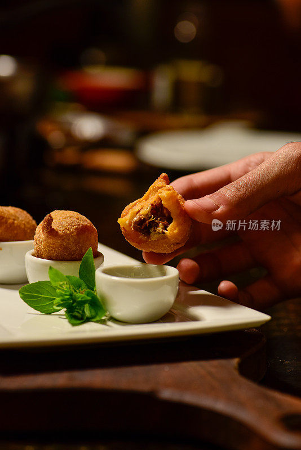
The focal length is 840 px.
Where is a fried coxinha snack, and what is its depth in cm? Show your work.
Pixel: (156, 219)
Edges: (143, 250), (168, 177)
Size in pixels = √((168 - 143)² + (250 - 177)²) = 77 px
True size ≈ 5.8 cm
Depth = focal length × true size / size in pixels = 840 × 5.8 / 77 = 63.3 cm
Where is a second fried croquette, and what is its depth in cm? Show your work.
Pixel: (65, 237)
Edges: (34, 239), (97, 233)
Size in pixels = √((97 - 34)² + (239 - 233)²) = 63 px
True size ≈ 4.9 cm
Depth = focal length × true size / size in pixels = 840 × 4.9 / 63 = 65.3 cm
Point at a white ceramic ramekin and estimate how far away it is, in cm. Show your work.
Pixel: (137, 291)
Edges: (96, 289), (177, 292)
Size in pixels = √((177 - 96)² + (292 - 289)²) = 81 px
True size ≈ 5.7 cm
Depth = focal length × true size / size in pixels = 840 × 5.7 / 81 = 59.1 cm
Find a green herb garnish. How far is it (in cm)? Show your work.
Pixel: (68, 294)
Edges: (20, 294), (96, 294)
Size in pixels = 96 - 20 = 76 px
True size ≈ 5.5 cm
Depth = focal length × true size / size in pixels = 840 × 5.5 / 76 = 60.8 cm
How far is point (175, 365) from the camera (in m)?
0.531
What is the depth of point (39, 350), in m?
0.533
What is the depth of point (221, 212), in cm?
61.9
